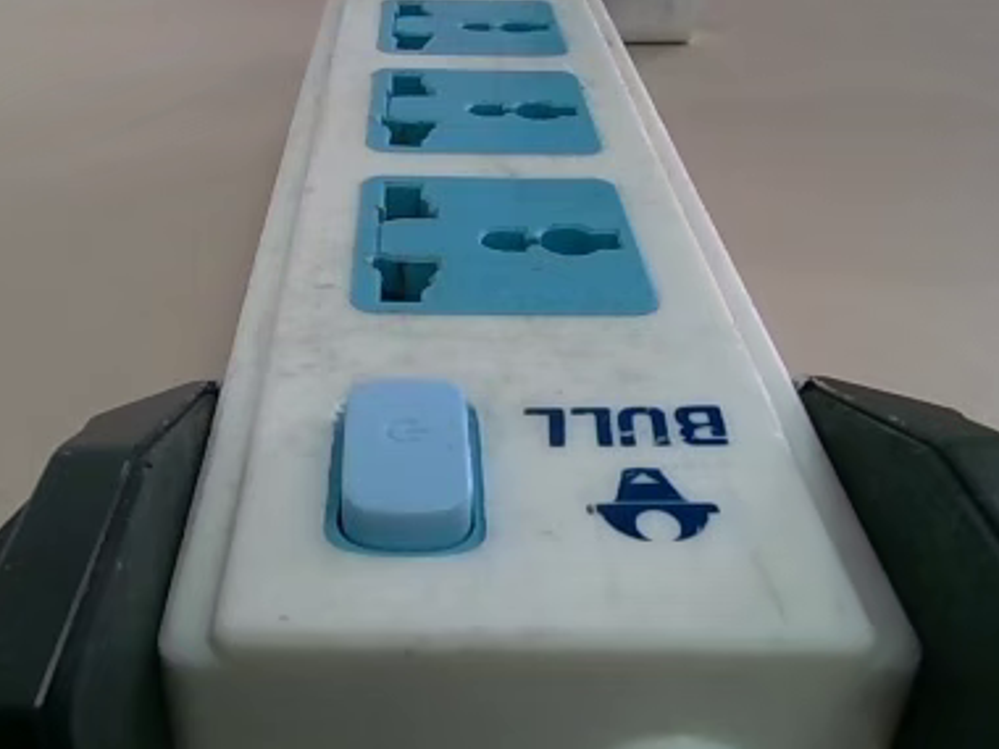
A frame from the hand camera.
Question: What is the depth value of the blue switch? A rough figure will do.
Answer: 81 mm

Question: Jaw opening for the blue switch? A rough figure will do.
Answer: 11 mm

